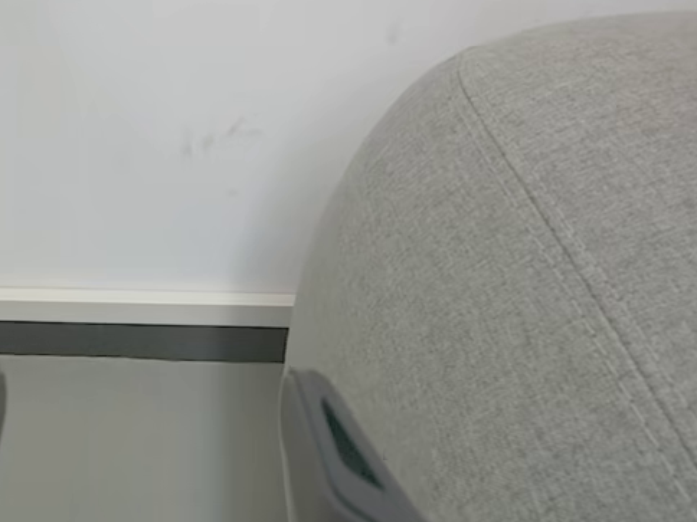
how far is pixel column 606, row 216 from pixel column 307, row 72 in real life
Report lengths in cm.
around 28.5 centimetres
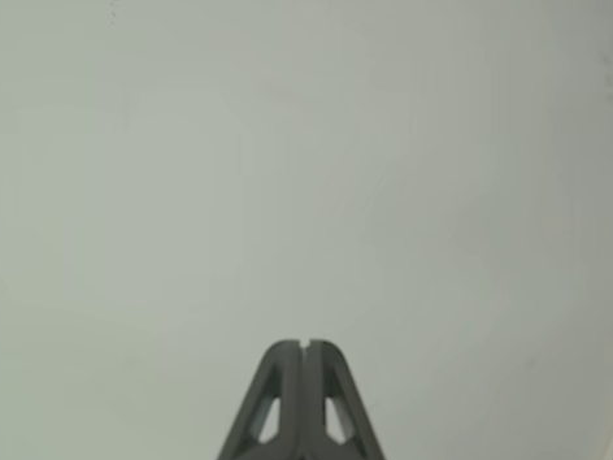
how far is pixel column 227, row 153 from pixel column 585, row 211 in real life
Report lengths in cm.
around 33.6 centimetres
